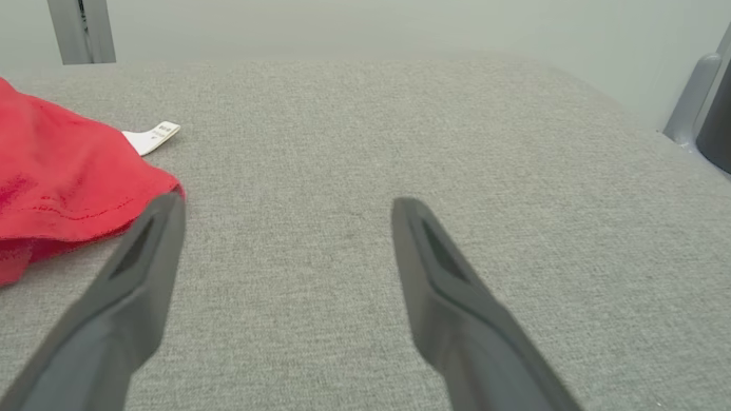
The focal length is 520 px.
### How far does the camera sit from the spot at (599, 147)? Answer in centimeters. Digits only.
37.9

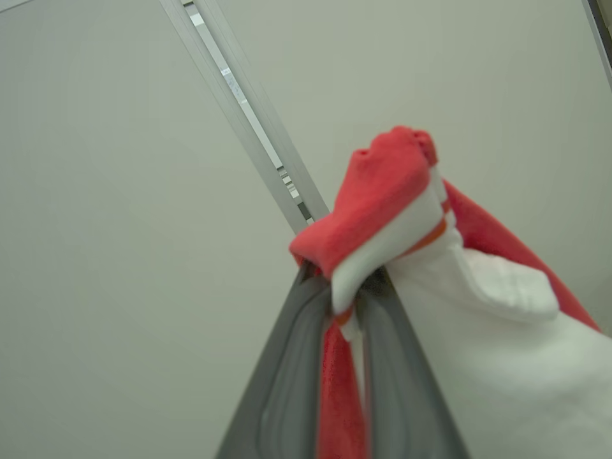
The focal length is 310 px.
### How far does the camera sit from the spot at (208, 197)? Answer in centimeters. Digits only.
58.2

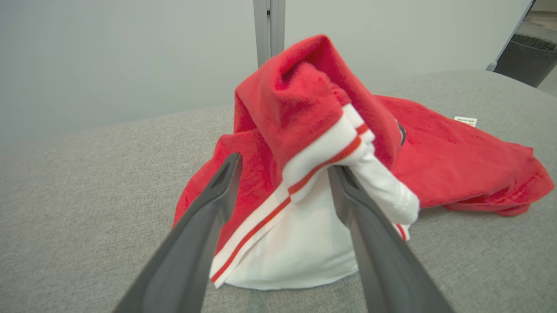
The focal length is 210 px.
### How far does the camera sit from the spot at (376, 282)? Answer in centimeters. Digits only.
5.9

